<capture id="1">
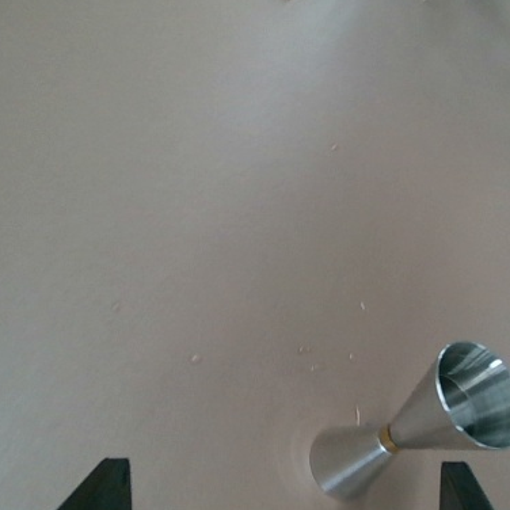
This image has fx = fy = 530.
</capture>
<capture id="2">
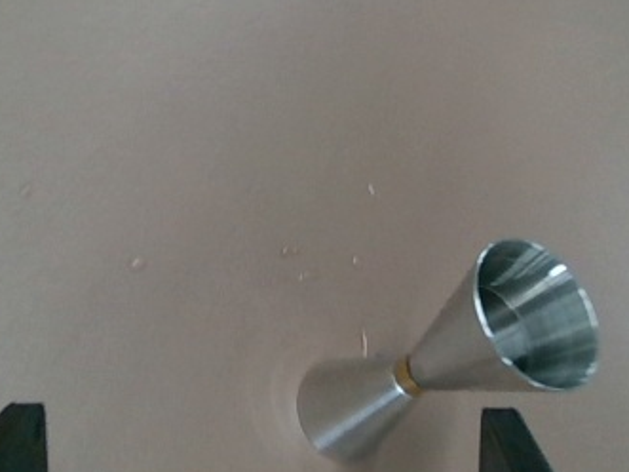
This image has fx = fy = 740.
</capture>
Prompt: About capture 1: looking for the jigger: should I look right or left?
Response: right

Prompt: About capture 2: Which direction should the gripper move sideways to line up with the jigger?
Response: right

